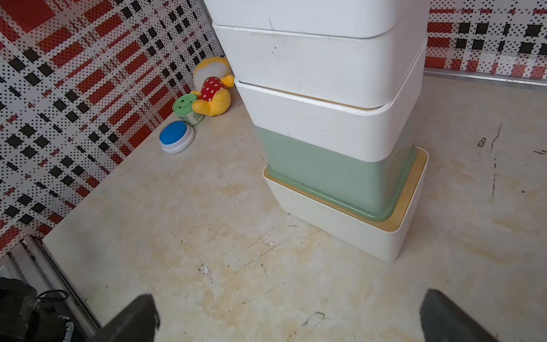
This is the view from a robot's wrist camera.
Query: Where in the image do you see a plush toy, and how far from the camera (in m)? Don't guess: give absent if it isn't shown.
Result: (212, 86), 0.70 m
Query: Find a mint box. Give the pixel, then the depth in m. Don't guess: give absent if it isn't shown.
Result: (332, 175), 0.32 m
